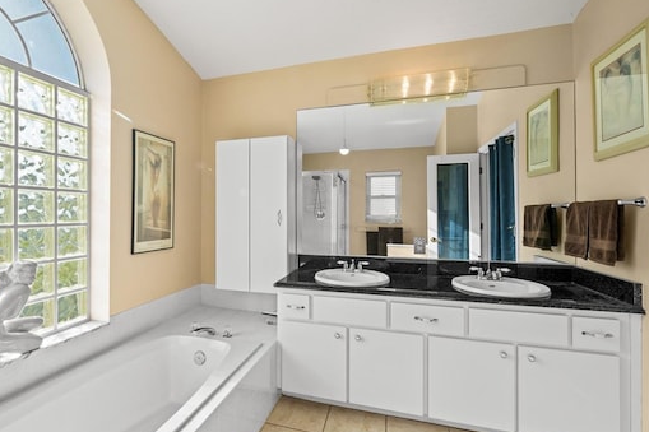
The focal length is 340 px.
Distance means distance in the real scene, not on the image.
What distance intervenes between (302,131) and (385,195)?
84cm

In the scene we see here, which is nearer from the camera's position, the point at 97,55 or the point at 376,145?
the point at 97,55

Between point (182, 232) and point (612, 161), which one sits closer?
point (612, 161)

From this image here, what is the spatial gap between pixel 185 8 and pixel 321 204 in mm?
1710

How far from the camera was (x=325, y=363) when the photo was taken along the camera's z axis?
2.12 m

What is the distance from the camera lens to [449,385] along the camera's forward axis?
1.96 metres

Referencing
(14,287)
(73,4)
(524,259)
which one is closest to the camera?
(14,287)

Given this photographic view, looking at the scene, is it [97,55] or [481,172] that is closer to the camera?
[97,55]

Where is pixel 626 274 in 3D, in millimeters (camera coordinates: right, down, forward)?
(1495, 292, 1840)

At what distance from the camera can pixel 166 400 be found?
2051 millimetres

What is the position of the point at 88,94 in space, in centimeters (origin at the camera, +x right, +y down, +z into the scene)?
(-151, -77, 200)

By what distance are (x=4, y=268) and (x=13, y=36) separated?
47.9 inches

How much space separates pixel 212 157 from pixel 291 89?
0.92m

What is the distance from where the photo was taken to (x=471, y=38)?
2444mm

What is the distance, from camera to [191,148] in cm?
284

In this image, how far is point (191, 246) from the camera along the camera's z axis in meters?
2.86

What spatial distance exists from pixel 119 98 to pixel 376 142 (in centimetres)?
181

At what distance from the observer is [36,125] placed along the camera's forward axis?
172 cm

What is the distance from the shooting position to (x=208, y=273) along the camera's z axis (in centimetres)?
297

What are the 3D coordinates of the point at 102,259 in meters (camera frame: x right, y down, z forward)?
(-1.42, 0.28, 2.02)

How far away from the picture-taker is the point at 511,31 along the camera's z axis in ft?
7.83

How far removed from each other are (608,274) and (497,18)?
1.68 meters

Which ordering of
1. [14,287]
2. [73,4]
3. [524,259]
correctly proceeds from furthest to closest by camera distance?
[524,259] > [73,4] > [14,287]
